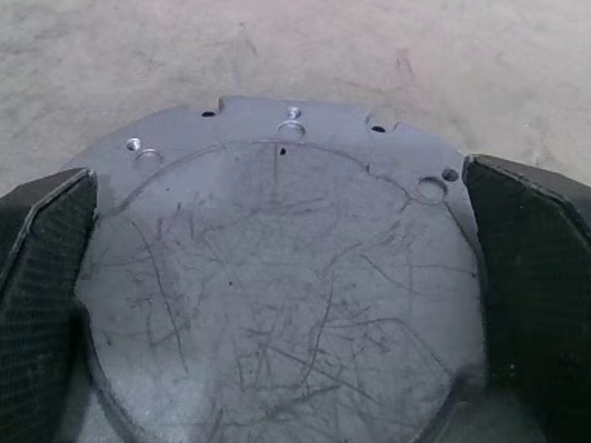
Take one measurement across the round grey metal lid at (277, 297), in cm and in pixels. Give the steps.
Actual size: about 5.9 cm
Edge pixels: (85, 304), (478, 290)
Apparent size = sqrt((478 - 85)^2 + (304 - 290)^2) = 393 px
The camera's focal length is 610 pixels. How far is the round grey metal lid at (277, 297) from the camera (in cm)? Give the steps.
Depth = focal length * actual size / apparent size = 610 * 5.9 / 393 = 9.2 cm
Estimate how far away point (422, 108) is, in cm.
16.6
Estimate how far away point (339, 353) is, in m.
0.084
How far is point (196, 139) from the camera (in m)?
0.118
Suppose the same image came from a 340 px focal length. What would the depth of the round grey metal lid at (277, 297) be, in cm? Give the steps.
Depth = focal length * actual size / apparent size = 340 * 5.9 / 393 = 5.1 cm
